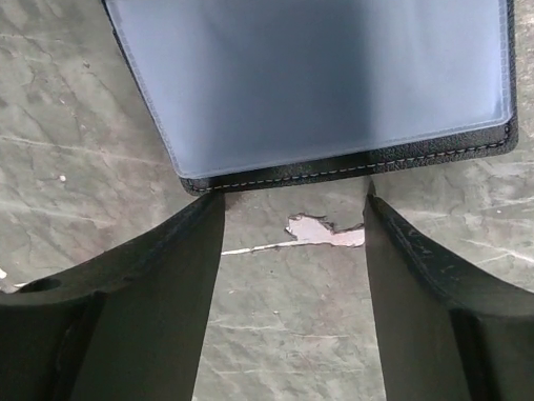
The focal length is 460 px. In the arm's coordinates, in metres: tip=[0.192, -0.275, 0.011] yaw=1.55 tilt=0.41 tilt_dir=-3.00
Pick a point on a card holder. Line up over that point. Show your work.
Card holder: pixel (314, 22)
Going straight down, the gripper lands at: (294, 198)
Error right in the picture ~ 0.008 m
Error up in the picture ~ 0.060 m
Picture right, in the arm's axes = (cos(yaw), sin(yaw)) = (cos(1.55), sin(1.55)) = (0.021, 1.000)
Picture up, in the arm's axes = (-sin(yaw), cos(yaw)) = (-1.000, 0.021)
Move = error right * picture right + error up * picture up = 0.008 * (0.021, 1.000) + 0.060 * (-1.000, 0.021) = (-0.060, 0.009) m
Target = tip + move = (0.192, -0.275) + (-0.060, 0.009) = (0.132, -0.266) m
Distance to move = sqrt((-0.060)**2 + 0.009**2) = 0.061 m
Already lined up (within 0.02 m)? 0.061 >= 0.02, so no
